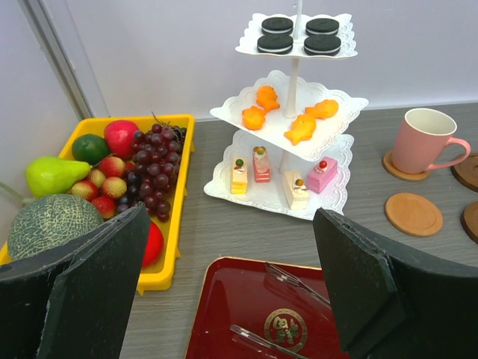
How far past the fingertips, in the pointing direction, is the black round pastry at pixel (x=326, y=45), in inches? 10.9 in from the fingertips.
Within 1.9 in, is the end effector aimed at the black round pastry at pixel (x=326, y=45)? True or false? false
Do you know how far the fingertips are from the red tray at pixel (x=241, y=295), in inches? 11.8 in from the fingertips.
